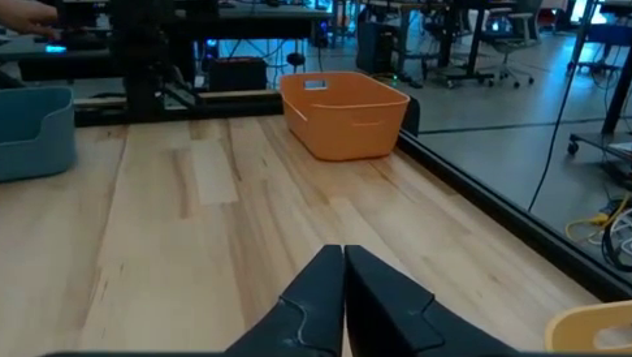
Can you see whether pixel (527, 65) or pixel (329, 180) is farther from the camera? Tell me briefly. That would be pixel (527, 65).
What is the direct line distance between pixel (527, 65) and pixel (381, 16), in centimeters? Tell me briefly. Close to 188 centimetres.
Checking: how far is pixel (476, 159) from pixel (329, 180), in centimeters? Tell me briefly. 252 centimetres
Distance of pixel (474, 57) relative to pixel (9, 84), in centimeters? Tell me briefly. My estimate is 458 centimetres.
Tell me the distance from the camera to pixel (381, 16). Use centimeters. Tell me briefly. Estimated at 492 centimetres.
